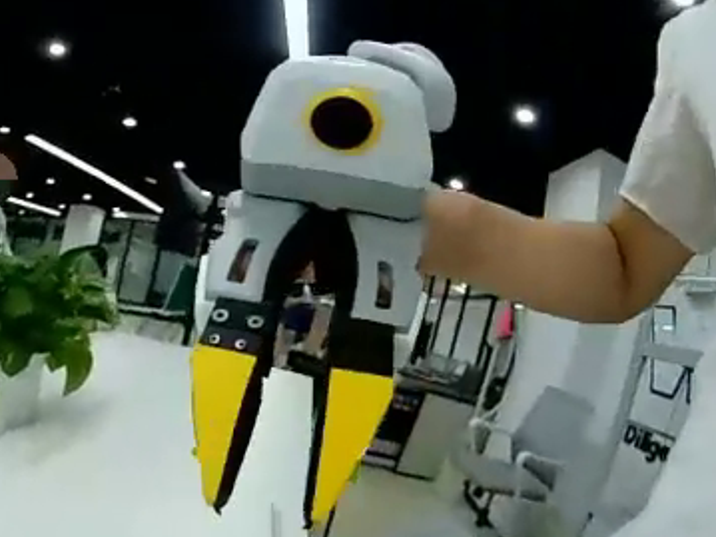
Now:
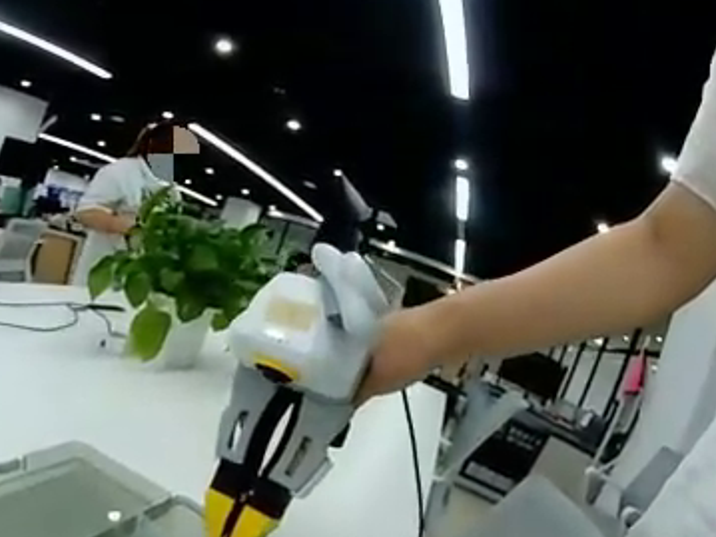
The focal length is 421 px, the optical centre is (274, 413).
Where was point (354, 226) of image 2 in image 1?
[195, 219]
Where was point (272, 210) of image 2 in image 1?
[116, 212]
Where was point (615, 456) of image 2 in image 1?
[497, 401]
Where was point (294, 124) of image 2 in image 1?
[130, 122]
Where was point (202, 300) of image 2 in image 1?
[27, 346]
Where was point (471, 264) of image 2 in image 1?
hidden
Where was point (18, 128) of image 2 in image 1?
out of view
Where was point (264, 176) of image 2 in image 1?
[104, 179]
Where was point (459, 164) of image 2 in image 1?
hidden
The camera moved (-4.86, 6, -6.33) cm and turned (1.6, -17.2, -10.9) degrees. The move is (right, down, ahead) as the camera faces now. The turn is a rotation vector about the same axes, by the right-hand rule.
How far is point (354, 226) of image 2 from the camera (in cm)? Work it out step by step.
Match in image 1: (195, 219)
Lens distortion: too large to triangulate
Depth by eye ≈ 200.7 cm
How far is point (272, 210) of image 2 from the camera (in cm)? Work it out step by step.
Match in image 1: (116, 212)
Lens distortion: too large to triangulate
Depth by eye ≈ 530.3 cm
